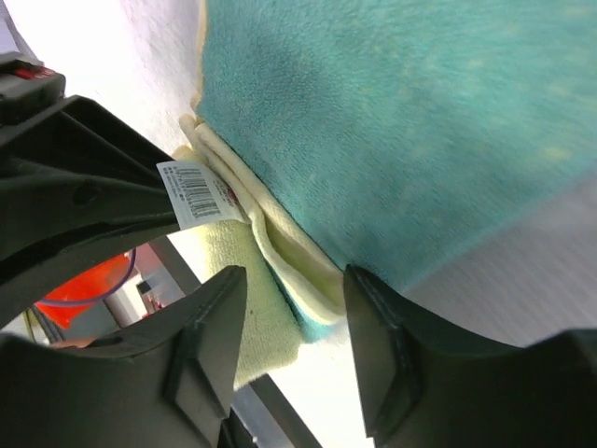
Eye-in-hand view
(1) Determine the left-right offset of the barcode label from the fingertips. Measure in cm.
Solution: left by 3.9
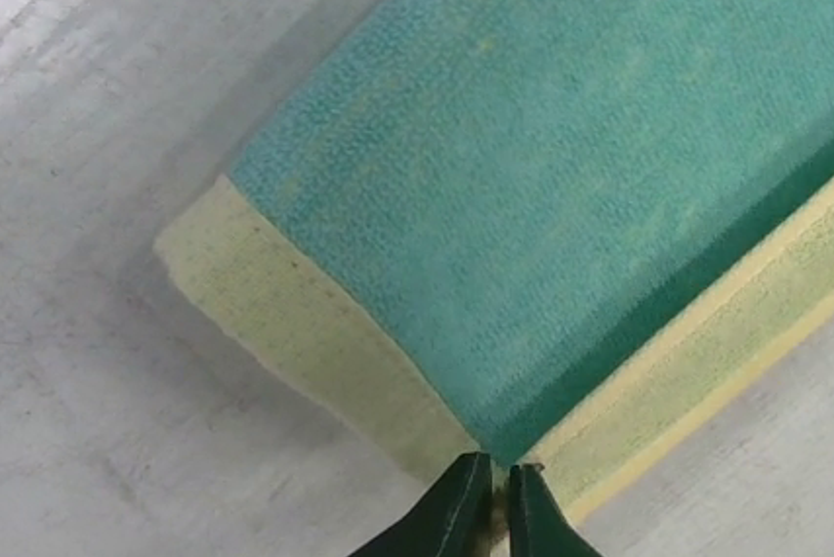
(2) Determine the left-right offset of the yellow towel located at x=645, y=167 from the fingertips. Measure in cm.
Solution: right by 2.8
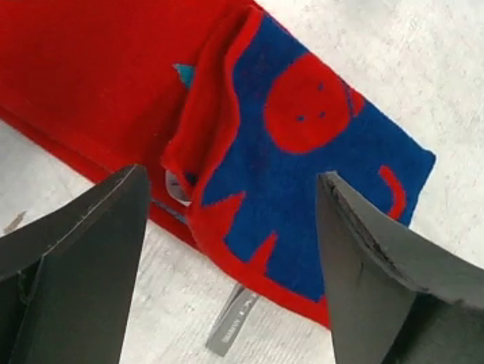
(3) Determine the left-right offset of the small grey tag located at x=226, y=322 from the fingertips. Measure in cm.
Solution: left by 0.7
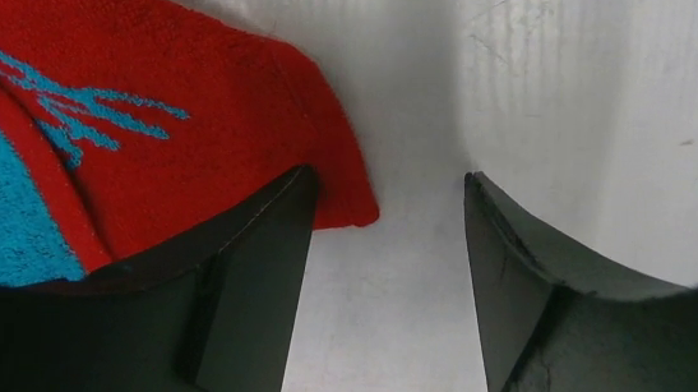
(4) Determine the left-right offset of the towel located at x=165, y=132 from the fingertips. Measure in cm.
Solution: left by 6.2
